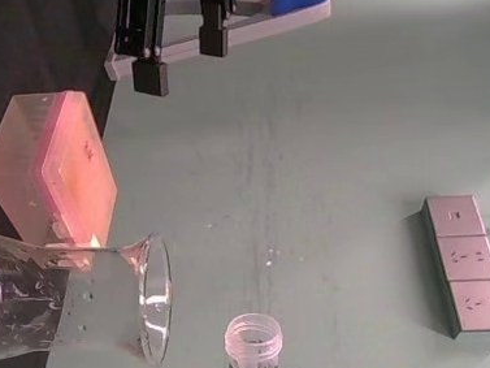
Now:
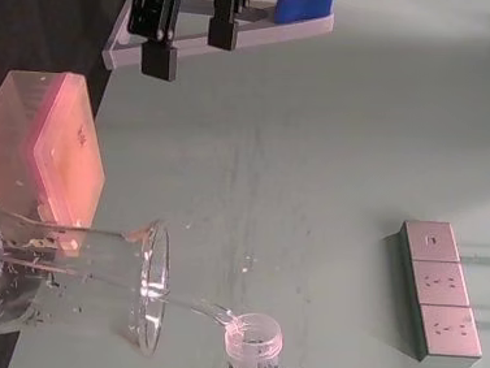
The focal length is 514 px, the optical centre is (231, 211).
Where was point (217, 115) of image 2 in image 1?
[227, 111]
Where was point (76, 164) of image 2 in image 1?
[85, 179]
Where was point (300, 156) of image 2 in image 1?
[314, 144]
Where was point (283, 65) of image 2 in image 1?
[289, 54]
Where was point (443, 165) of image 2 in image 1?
[461, 138]
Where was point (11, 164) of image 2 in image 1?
[21, 187]
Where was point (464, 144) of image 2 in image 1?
[481, 114]
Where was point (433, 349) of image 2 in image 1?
[466, 325]
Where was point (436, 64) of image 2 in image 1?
[444, 35]
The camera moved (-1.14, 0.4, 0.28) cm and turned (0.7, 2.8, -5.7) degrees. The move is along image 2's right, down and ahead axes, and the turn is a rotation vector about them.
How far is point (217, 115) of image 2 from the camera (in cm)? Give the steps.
Match in image 1: (227, 111)
Lens distortion: small
Corrected for the turn = (227, 111) rotated by (-0.7, -2.8, 5.7) degrees = (212, 116)
Disparity in x = 212 - 217 = -5 px, too small to triangulate
Estimated depth: about 110.1 cm
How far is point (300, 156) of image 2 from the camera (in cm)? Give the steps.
Match in image 1: (314, 144)
Lens distortion: small
Corrected for the turn = (314, 144) rotated by (-0.7, -2.8, 5.7) degrees = (294, 158)
Disparity in x = 294 - 300 = -6 px, too small to triangulate
Estimated depth: about 104.3 cm
